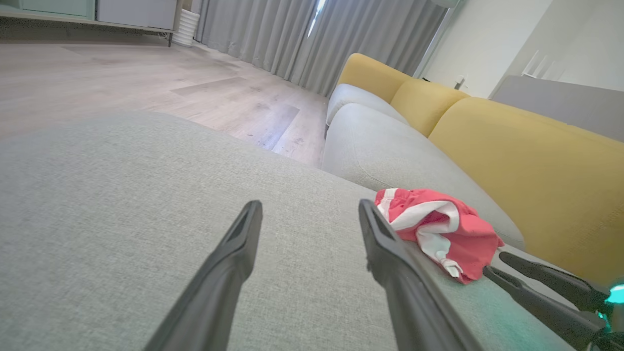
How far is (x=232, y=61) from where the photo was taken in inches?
120.69

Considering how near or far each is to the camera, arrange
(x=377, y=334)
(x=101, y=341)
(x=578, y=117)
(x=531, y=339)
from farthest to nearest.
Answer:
(x=578, y=117) > (x=531, y=339) > (x=377, y=334) > (x=101, y=341)

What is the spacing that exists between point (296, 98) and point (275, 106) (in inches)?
26.26

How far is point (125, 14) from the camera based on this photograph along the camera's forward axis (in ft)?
5.774

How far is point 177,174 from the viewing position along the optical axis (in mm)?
257

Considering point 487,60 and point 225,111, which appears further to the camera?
point 487,60

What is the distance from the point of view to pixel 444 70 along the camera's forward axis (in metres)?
2.482

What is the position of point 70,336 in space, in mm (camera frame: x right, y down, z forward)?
(-125, 83, 115)

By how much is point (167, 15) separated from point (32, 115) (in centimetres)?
189.1

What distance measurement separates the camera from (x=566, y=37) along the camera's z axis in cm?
147.4

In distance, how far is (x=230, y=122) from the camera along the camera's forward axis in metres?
1.424

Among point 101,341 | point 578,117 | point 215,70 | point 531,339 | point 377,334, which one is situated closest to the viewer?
point 101,341

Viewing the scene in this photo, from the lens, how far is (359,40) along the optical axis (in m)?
3.224

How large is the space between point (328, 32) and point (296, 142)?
2325mm

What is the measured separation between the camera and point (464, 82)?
203.9 centimetres

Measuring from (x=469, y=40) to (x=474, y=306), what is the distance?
269.3 cm

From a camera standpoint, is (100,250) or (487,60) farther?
(487,60)

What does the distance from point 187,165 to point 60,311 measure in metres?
0.179

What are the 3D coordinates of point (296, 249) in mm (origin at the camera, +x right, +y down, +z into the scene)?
(-14, 68, 224)

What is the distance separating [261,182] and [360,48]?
3448 millimetres

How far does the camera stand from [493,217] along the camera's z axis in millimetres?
682

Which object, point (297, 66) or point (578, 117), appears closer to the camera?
point (578, 117)

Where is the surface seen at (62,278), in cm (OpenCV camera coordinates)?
(-14.9, 6.1, 13.5)
